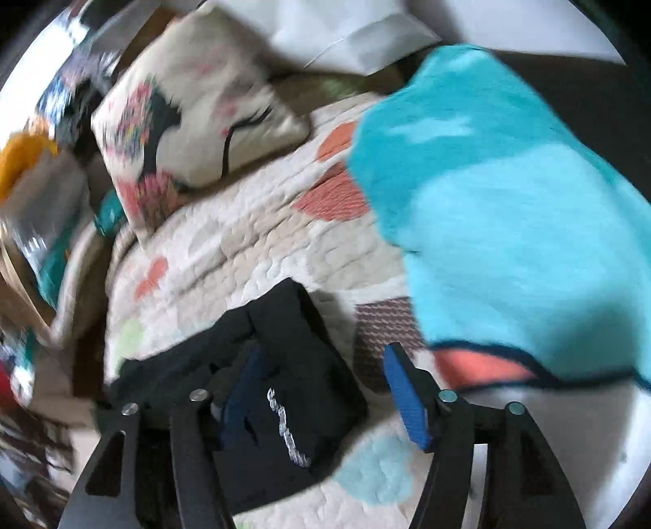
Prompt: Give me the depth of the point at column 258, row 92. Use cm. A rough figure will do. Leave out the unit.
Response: 29

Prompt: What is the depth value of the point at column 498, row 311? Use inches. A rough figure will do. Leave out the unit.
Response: 4

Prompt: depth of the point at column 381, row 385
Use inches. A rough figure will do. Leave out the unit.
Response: 6

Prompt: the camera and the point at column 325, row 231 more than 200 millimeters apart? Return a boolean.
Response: True

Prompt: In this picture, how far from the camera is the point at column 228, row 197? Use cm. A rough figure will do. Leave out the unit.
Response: 34

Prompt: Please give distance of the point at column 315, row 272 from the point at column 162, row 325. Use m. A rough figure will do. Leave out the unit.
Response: 0.22

